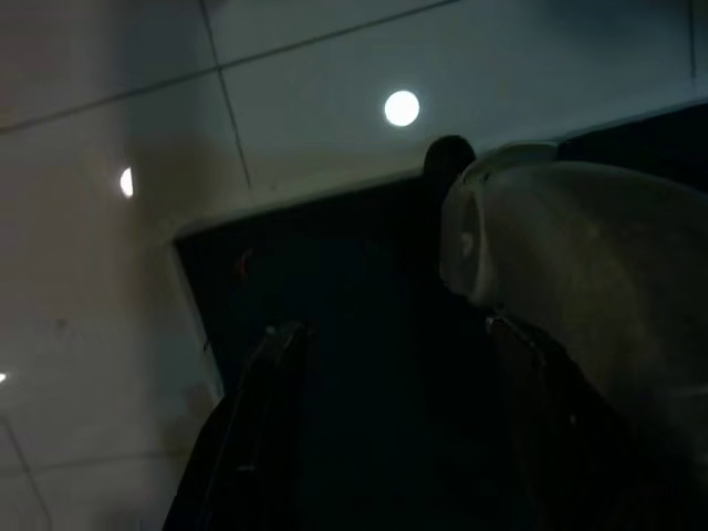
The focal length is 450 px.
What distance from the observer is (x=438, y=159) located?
1.988ft

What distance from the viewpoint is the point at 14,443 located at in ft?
2.740

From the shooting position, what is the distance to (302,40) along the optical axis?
60.0cm

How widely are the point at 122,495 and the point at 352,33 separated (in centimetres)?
92.0

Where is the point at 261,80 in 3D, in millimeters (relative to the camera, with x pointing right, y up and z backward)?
(-132, 252, -614)

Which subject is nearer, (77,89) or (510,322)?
(510,322)

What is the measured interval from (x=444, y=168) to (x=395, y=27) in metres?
0.198

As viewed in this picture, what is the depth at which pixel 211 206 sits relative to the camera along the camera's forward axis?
0.660m

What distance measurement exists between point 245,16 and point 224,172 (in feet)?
0.684

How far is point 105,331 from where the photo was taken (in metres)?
0.739

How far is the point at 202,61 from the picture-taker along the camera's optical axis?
0.613 meters

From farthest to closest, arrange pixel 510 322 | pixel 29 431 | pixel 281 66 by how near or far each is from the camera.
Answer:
pixel 29 431
pixel 281 66
pixel 510 322

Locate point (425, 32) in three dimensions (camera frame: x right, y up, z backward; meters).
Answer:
(0.089, 0.306, -0.592)

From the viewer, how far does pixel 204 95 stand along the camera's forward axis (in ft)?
2.049

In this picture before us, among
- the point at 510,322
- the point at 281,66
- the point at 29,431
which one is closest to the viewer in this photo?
the point at 510,322

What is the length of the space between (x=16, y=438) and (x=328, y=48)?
0.889 metres

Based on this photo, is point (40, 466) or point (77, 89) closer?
point (77, 89)

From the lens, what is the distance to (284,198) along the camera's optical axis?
2.130ft

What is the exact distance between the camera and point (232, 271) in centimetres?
67.8

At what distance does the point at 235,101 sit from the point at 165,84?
0.328 feet

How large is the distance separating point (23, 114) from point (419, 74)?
22.19 inches

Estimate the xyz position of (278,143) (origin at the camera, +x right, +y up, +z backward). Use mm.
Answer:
(-112, 170, -633)
